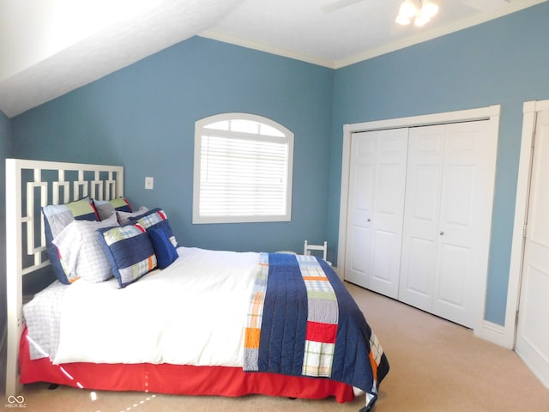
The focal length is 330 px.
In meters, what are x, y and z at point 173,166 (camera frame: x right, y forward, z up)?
(-1.00, 3.31, 0.39)

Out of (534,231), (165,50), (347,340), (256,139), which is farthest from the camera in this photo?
(256,139)

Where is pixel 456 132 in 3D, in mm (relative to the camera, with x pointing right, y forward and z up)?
(1697, 3113, 683)

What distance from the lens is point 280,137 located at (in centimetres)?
392

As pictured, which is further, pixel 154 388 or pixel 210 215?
pixel 210 215

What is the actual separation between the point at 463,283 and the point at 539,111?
156 centimetres

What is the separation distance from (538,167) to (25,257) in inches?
157

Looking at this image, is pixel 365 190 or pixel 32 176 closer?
pixel 32 176

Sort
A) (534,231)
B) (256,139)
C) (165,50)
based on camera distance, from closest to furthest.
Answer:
(534,231) < (165,50) < (256,139)

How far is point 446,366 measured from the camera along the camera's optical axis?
244 centimetres

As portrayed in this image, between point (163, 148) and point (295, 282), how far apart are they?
1948 mm

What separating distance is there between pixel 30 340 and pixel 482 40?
3.95 metres

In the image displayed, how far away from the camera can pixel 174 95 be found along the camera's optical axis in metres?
3.25

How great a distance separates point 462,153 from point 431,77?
807 mm

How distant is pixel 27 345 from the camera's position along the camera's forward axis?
1.86 metres

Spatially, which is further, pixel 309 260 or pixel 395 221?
pixel 395 221

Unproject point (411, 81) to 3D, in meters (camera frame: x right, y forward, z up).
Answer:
(1.40, 3.42, 1.27)

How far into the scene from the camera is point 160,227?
2.60m

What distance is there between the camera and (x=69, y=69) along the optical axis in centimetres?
227

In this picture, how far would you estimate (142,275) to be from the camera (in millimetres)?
2160

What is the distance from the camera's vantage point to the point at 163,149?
128 inches

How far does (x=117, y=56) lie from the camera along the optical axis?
8.48ft

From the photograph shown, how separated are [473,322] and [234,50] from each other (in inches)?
138
